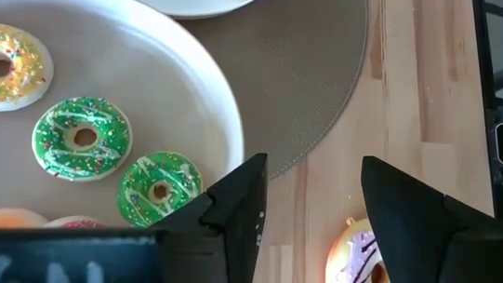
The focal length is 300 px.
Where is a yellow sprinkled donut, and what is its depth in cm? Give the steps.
Position in the image: (15, 66)
Opposite edges: (24, 31), (24, 106)
Size in the image = 106 − 31 = 75 px
Real size ≈ 4.3 cm
Depth = focal length × real size / size in the image = 300 × 4.3 / 75 = 17.2 cm
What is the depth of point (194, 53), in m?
0.199
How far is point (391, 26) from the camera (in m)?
0.315
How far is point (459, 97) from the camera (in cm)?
33.3
